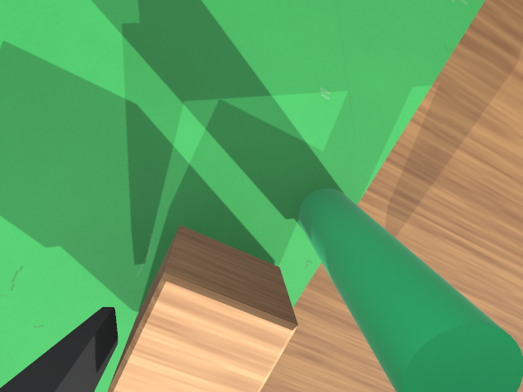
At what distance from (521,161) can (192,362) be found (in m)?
0.14

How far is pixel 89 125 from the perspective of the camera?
0.12 metres

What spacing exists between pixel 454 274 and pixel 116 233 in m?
0.13

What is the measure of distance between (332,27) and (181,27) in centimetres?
4.8

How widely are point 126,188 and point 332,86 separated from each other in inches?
3.07

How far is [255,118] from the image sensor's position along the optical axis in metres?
0.13

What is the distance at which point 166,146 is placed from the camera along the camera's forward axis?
0.13 meters

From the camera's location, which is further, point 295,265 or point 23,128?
point 295,265

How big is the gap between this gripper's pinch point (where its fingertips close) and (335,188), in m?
0.06

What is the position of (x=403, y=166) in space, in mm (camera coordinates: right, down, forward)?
(52, -11, 140)

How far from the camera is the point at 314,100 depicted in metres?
0.13

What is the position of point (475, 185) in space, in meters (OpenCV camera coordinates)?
(0.080, -0.004, 0.144)

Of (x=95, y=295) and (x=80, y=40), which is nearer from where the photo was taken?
(x=80, y=40)

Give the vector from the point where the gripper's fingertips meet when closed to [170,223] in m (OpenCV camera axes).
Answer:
(-0.028, -0.032, 0.010)

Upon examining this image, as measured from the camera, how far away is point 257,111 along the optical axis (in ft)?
0.42

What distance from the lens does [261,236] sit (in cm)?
14.1

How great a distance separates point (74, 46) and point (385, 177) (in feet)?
0.37

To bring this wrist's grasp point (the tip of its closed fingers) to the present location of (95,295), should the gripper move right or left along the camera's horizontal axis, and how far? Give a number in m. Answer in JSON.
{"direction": "left", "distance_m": 0.057}

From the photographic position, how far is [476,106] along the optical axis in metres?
0.14

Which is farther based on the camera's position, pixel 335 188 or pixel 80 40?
pixel 335 188

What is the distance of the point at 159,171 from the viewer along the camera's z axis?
0.431ft

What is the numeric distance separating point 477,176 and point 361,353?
8.4cm

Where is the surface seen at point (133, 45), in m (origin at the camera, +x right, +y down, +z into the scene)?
(-0.040, -0.047, 0.120)

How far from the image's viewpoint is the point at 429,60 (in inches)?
5.12
